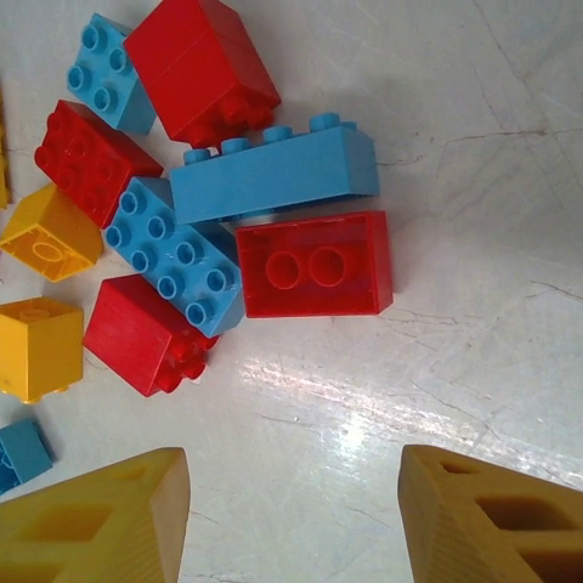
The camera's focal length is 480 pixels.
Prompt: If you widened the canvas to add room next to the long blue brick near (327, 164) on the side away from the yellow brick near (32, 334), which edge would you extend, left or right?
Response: right

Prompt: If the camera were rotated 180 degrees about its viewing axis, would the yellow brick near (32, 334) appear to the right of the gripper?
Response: yes

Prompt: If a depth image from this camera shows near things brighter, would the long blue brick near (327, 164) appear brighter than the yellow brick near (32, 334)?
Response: yes

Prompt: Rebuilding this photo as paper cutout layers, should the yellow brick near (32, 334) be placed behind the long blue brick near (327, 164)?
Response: yes

